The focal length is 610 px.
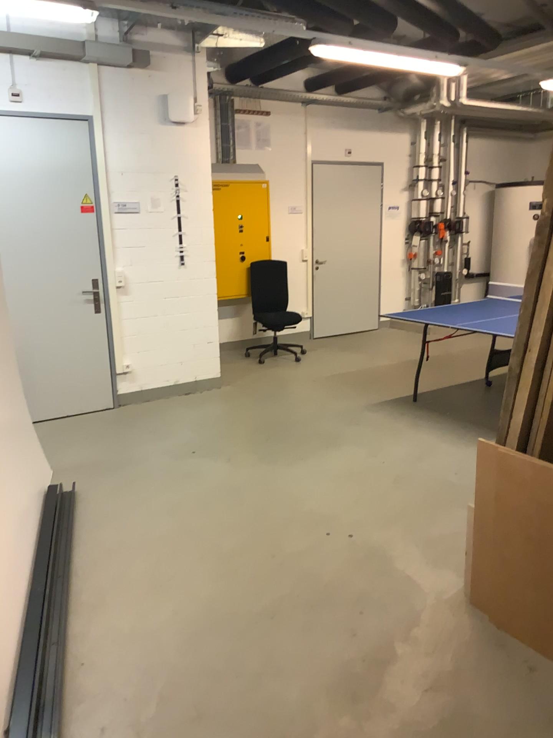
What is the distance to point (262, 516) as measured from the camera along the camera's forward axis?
10.7 feet

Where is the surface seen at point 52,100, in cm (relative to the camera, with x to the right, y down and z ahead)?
(-166, -193, 455)

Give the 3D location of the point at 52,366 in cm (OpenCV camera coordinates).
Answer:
(-178, 4, 488)

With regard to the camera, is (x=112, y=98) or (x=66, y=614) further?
(x=112, y=98)

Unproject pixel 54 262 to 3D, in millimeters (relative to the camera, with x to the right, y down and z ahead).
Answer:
(-1711, -764, 4738)

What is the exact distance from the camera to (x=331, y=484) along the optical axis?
11.9 feet

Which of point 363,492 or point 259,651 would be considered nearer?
point 259,651

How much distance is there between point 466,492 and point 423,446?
2.34ft

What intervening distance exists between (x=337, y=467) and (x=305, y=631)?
5.24ft

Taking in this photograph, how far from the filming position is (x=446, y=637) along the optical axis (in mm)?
2285

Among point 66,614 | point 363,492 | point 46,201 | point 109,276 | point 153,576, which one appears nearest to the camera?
point 66,614

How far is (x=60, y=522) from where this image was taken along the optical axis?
125 inches

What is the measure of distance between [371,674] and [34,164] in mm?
4124

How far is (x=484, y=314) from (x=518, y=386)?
108 inches

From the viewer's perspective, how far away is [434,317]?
4.89 meters

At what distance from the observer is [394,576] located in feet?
8.75

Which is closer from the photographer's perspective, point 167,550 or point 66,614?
point 66,614

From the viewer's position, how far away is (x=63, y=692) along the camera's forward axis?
205cm

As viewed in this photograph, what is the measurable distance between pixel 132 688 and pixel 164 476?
1.80 metres

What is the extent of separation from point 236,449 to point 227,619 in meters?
1.85

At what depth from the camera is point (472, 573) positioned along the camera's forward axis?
2.41 m

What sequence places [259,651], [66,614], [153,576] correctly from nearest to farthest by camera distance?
[259,651] < [66,614] < [153,576]

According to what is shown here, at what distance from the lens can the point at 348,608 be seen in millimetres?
2461
